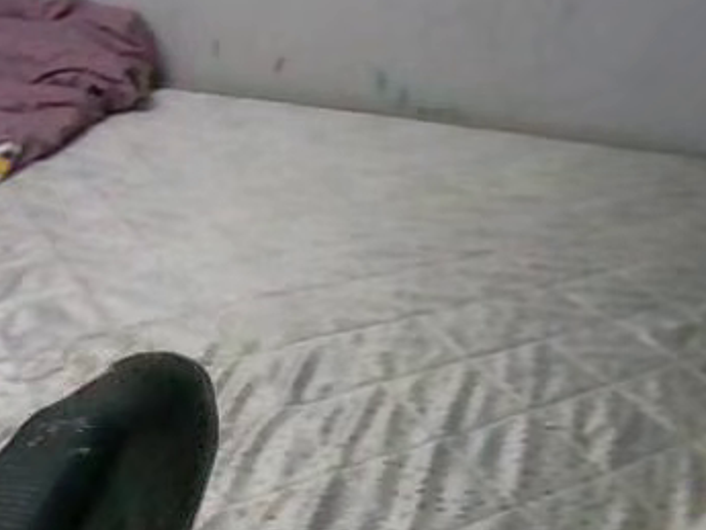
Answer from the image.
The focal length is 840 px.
Estimate the distance from the camera to the point at (260, 211).
About 108 centimeters

Tell me: the point at (50, 95) or the point at (43, 455), which is nearer the camera?
The point at (43, 455)

Looking at this photo, what's the depth of the point at (127, 125)?
About 135 centimeters

How much distance separates the camera from the point at (463, 252)?
About 98 centimeters

Tell me the distance from the viewpoint to the point at (424, 500).
About 61 centimeters

Give me the range from the camera to the point at (549, 228).
About 106 centimeters

